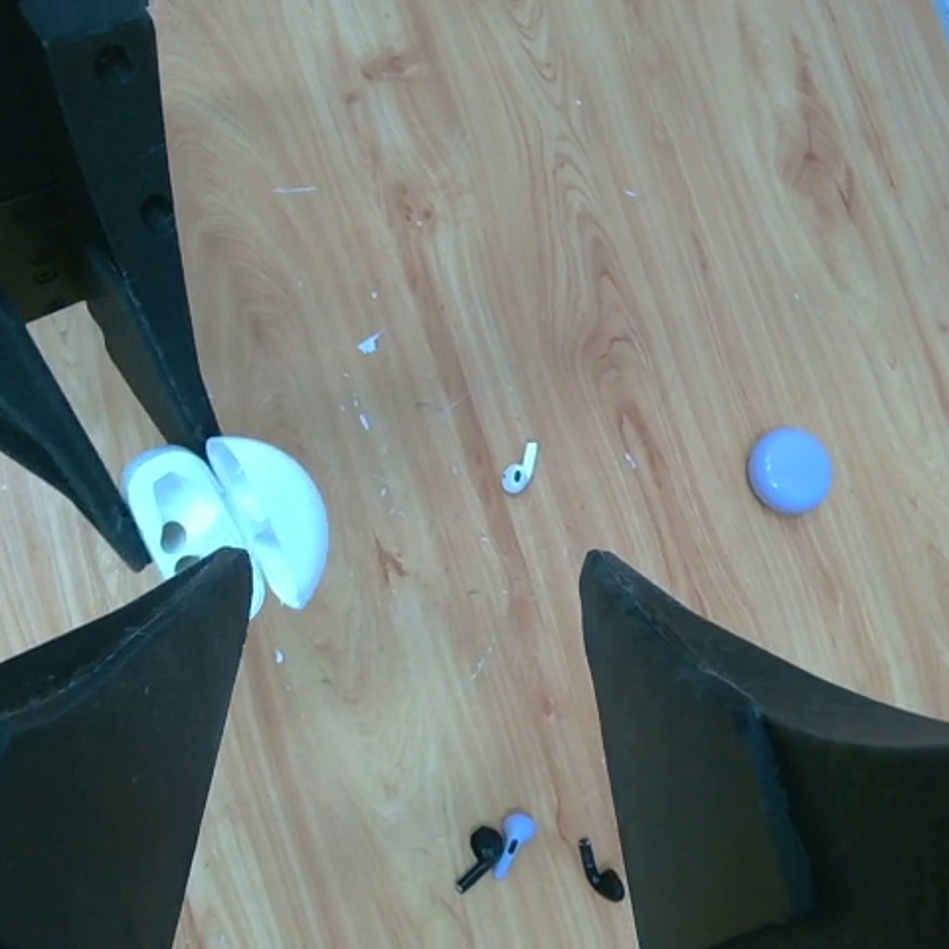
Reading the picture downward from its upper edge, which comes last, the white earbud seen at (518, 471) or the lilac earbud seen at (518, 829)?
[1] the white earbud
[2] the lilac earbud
2
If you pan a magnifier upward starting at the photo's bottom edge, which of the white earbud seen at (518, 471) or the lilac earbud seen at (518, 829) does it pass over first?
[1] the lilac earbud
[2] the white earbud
1
